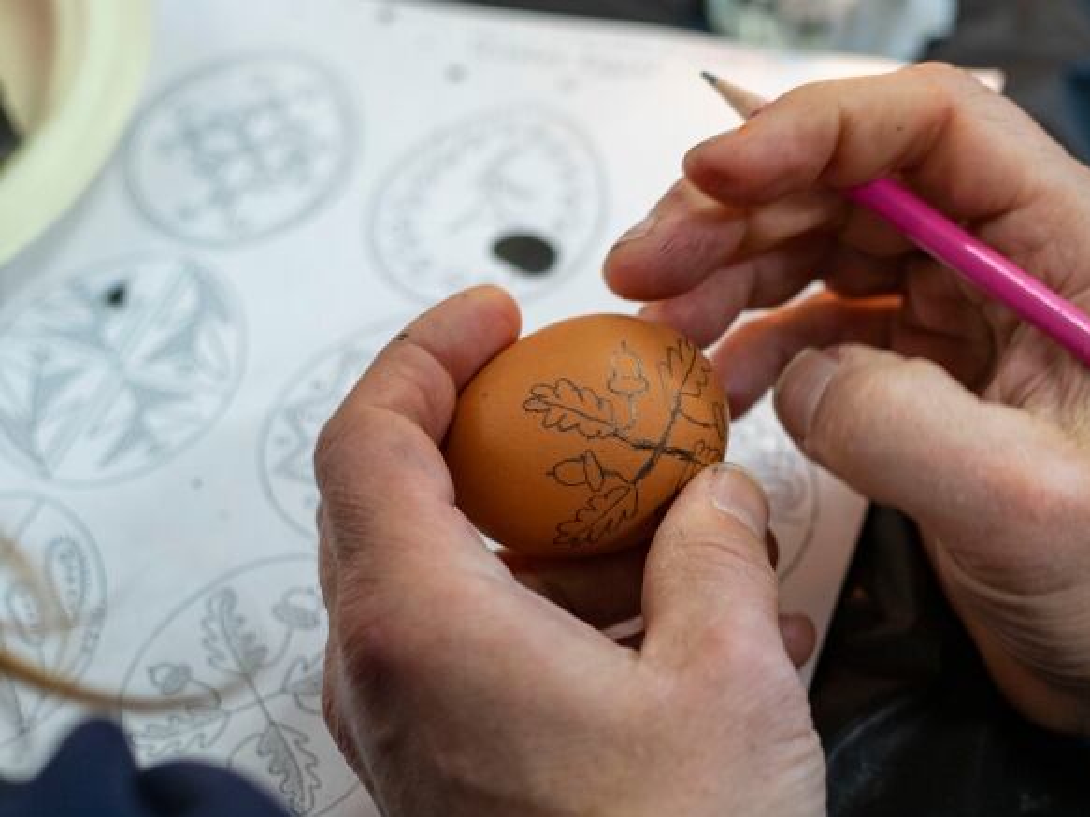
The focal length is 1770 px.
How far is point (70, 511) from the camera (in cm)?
38.8
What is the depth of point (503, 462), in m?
0.319
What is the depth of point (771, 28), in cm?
44.9
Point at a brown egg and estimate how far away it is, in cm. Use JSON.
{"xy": [584, 434], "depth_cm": 31.7}
